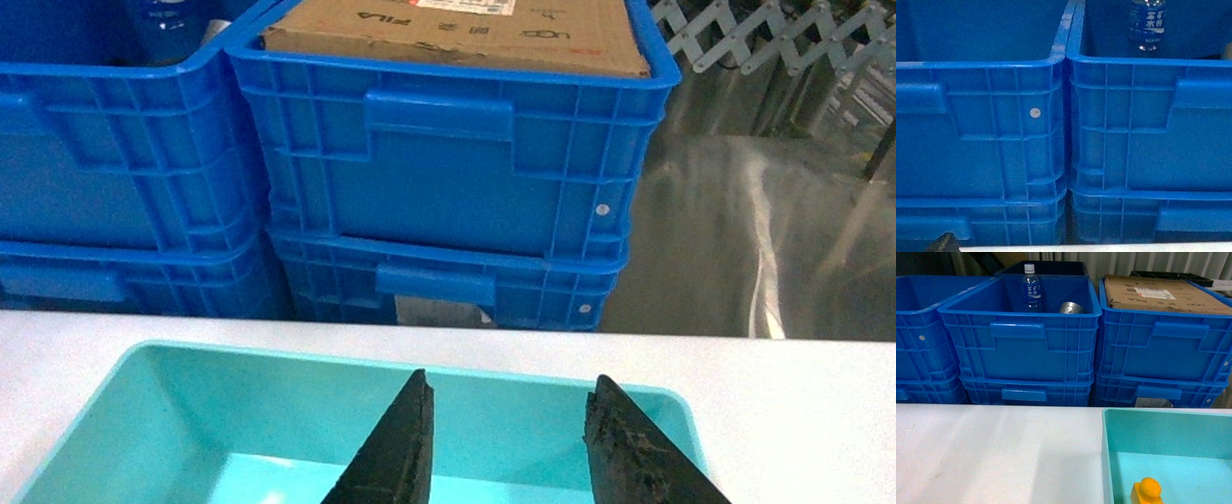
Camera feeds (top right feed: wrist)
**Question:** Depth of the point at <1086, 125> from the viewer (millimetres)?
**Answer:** 428 mm

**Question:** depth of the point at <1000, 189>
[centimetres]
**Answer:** 44.1 cm

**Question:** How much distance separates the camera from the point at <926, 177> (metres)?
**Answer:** 0.439 m

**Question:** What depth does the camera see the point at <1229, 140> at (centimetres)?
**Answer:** 42.2 cm

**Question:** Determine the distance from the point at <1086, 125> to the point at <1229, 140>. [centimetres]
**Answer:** 15.2 cm

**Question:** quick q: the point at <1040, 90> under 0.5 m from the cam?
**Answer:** yes

